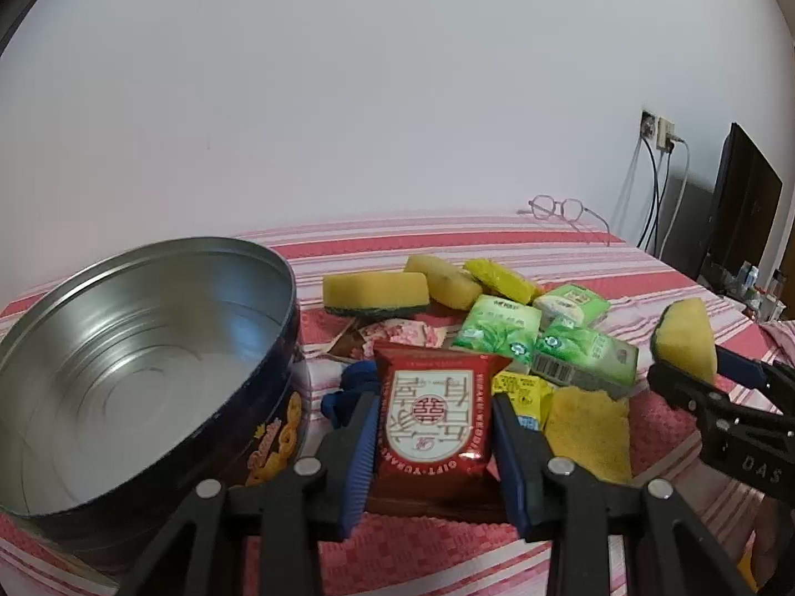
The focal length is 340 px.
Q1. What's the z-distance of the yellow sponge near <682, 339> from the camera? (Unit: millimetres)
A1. 146mm.

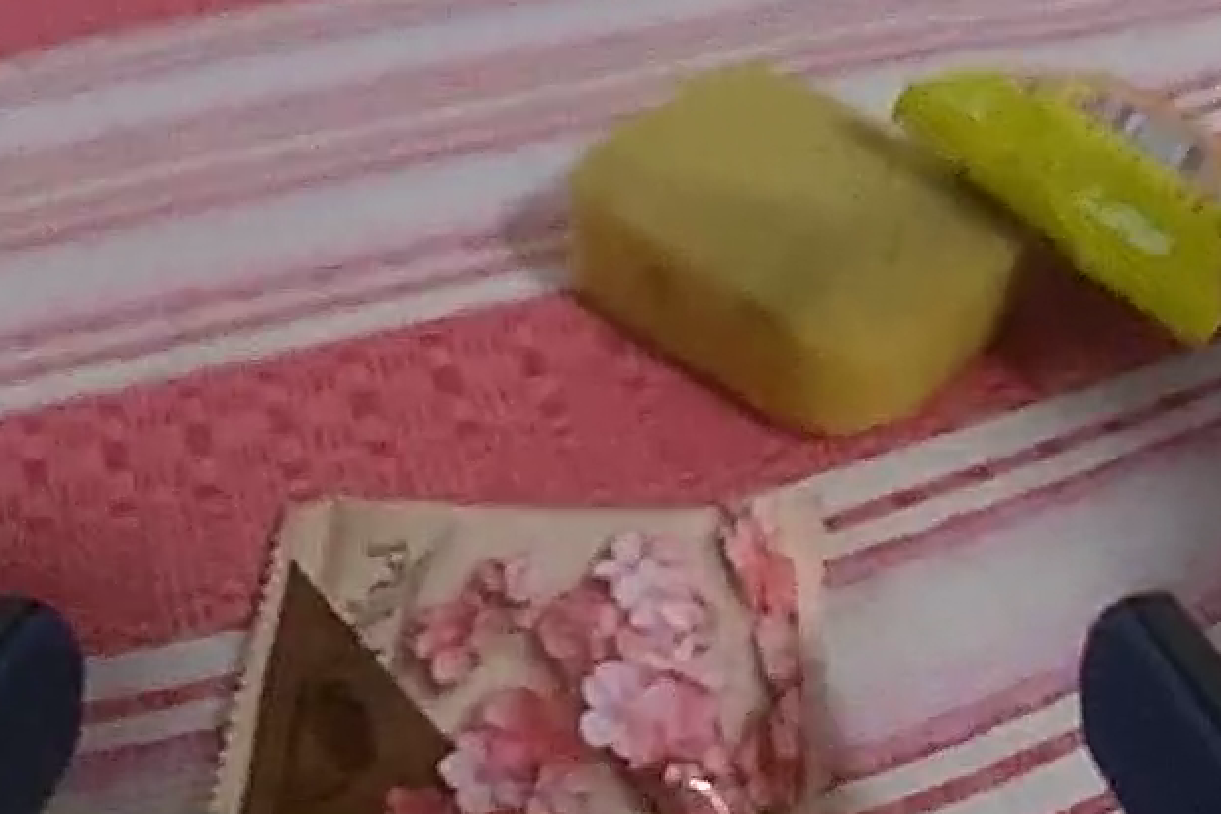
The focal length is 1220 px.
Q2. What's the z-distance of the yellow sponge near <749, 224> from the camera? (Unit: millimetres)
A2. 193mm.

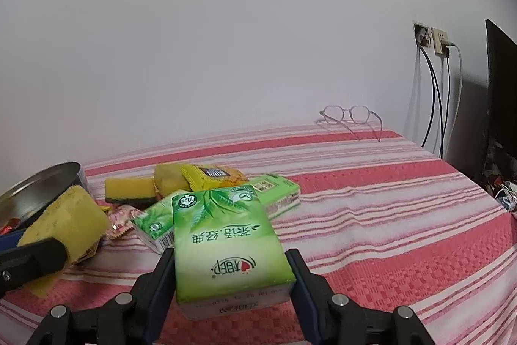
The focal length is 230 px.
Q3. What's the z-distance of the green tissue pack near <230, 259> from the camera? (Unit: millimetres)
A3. 107mm.

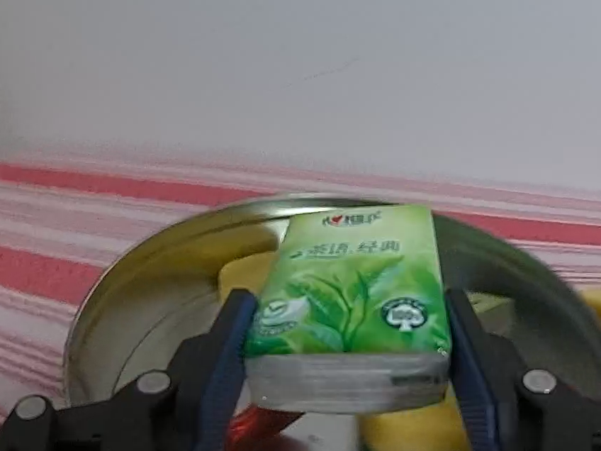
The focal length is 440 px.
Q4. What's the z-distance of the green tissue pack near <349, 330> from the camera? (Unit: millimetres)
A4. 105mm.

